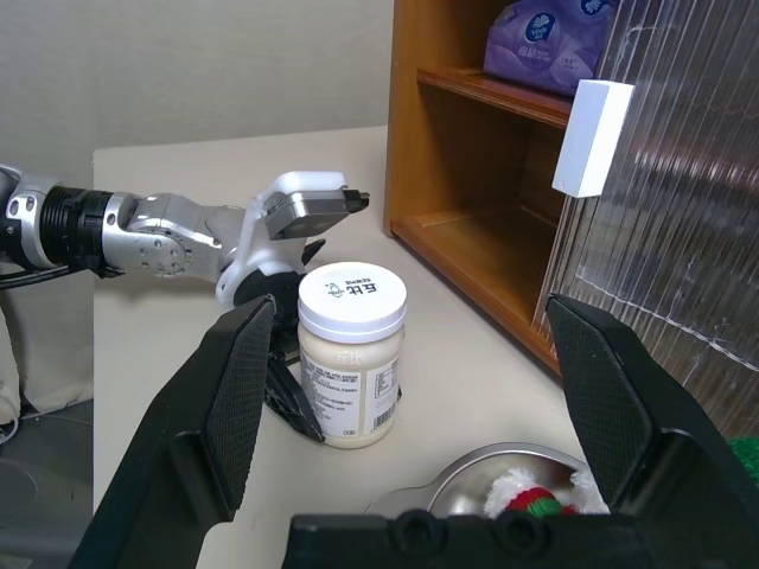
How far off is the metal bowl @ (x=457, y=492) from the jar label @ (x=383, y=378)?
a) 9.7 centimeters
b) 6.1 centimeters
c) 2.4 centimeters
d) 3.8 centimeters
b)
I need the width of the white bottle @ (x=351, y=305).
a) 6.6 centimeters
b) 2.3 centimeters
c) 3.3 centimeters
d) 4.7 centimeters
d)
wondering how long the white bottle @ (x=351, y=305) is
a) 9.7 centimeters
b) 2.5 centimeters
c) 4.9 centimeters
a)
